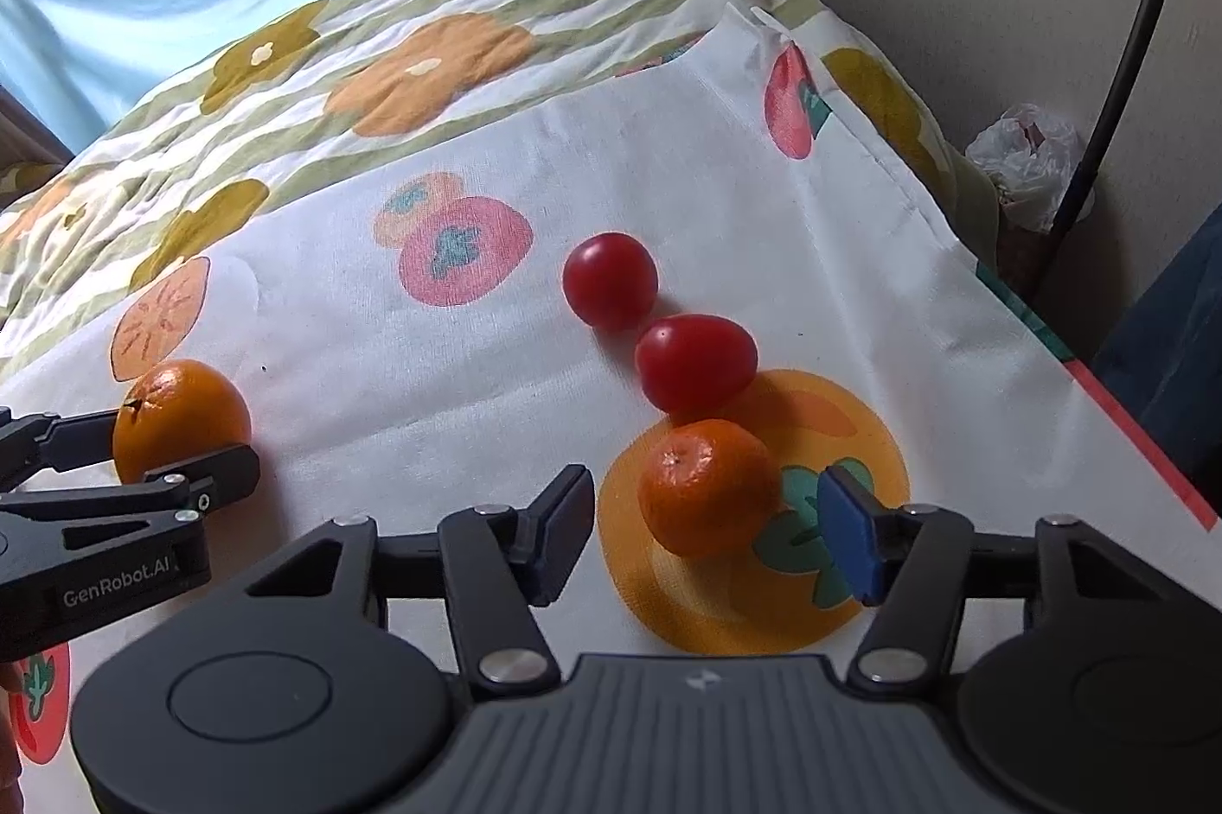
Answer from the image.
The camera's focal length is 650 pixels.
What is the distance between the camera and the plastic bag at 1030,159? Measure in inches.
24.7
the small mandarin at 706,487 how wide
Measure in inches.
1.3
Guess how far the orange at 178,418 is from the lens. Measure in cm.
16.0
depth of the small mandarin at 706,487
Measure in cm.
14.4
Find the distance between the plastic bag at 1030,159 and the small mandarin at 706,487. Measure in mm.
644
